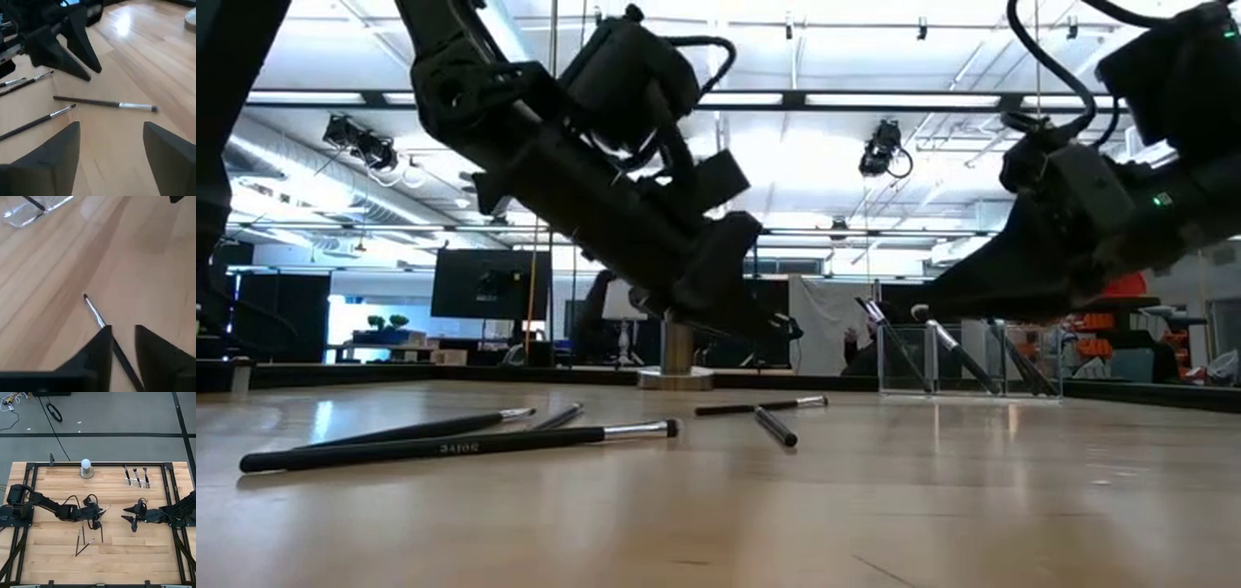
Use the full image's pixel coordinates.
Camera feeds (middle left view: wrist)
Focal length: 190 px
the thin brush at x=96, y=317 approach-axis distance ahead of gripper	0.065 m
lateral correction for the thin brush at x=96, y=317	Left
